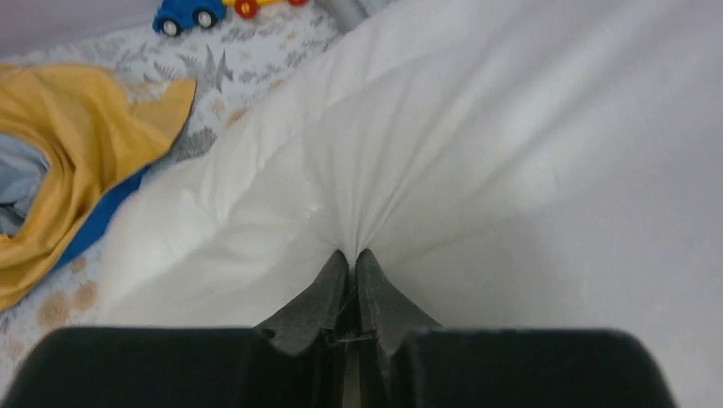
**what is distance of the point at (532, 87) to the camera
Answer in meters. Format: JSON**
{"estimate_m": 0.180}

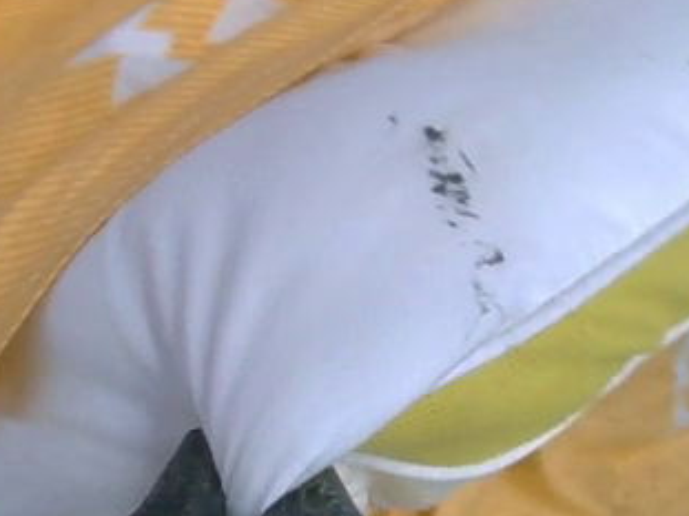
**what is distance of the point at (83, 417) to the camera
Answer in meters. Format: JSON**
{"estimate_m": 0.148}

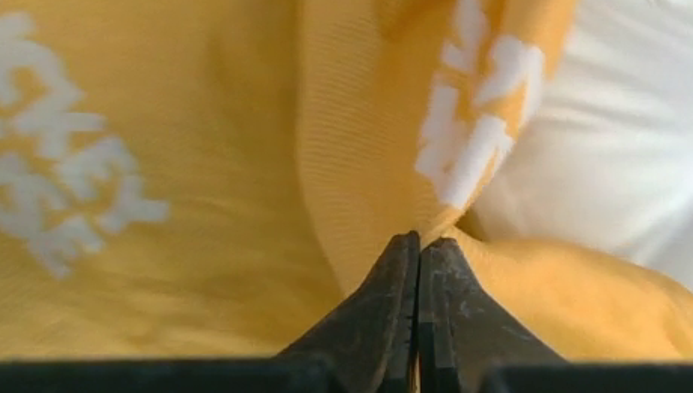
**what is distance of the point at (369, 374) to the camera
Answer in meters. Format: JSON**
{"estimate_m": 0.073}

